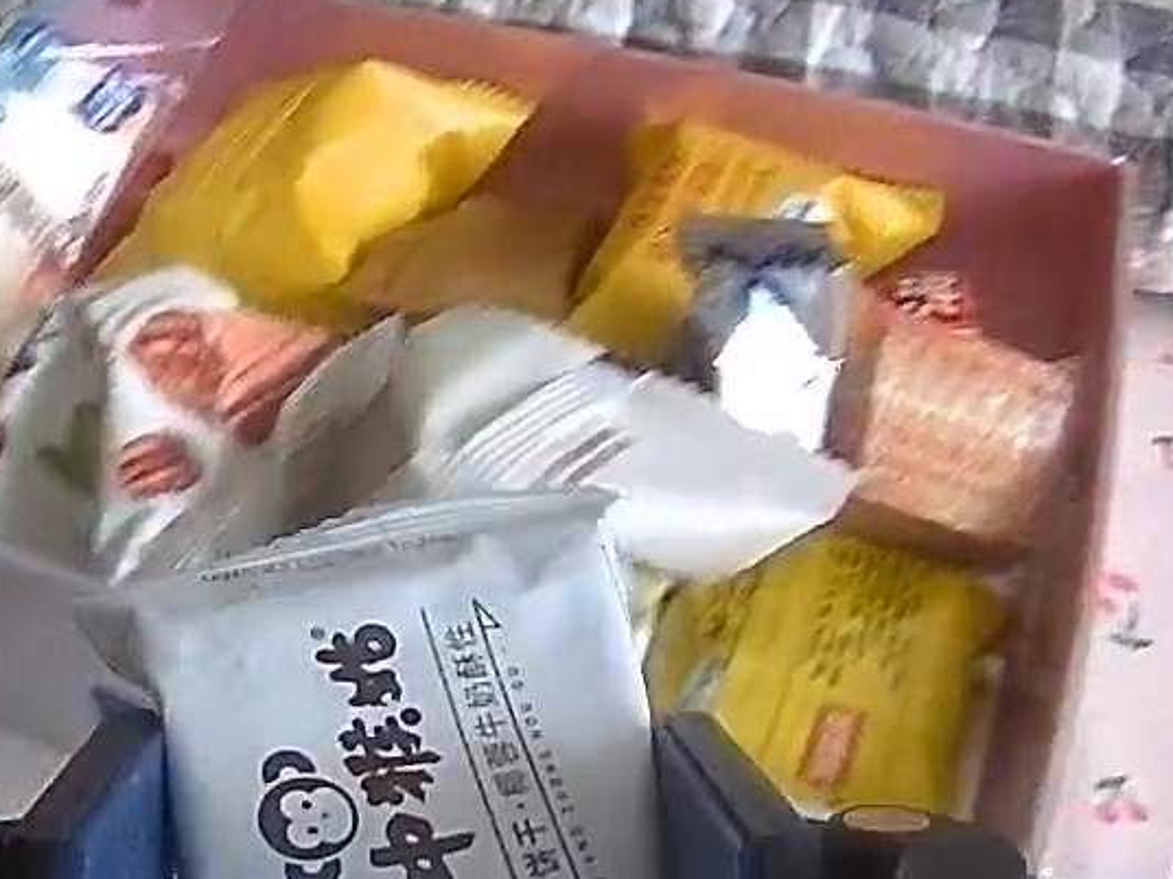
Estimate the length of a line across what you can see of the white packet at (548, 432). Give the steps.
Actual size ≈ 7.0 cm
Edges: (389, 387), (831, 513)
Size in the image = √((831 − 389)² + (513 − 387)²) = 460 px
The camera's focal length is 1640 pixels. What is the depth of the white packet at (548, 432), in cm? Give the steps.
Distance from the camera = focal length × actual size / size in the image = 1640 × 7.0 / 460 = 25.0 cm
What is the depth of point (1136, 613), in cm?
28.6
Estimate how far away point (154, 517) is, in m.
0.25
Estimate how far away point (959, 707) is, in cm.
24.0
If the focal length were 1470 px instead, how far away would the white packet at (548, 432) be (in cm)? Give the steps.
Distance from the camera = focal length × actual size / size in the image = 1470 × 7.0 / 460 = 22.4 cm
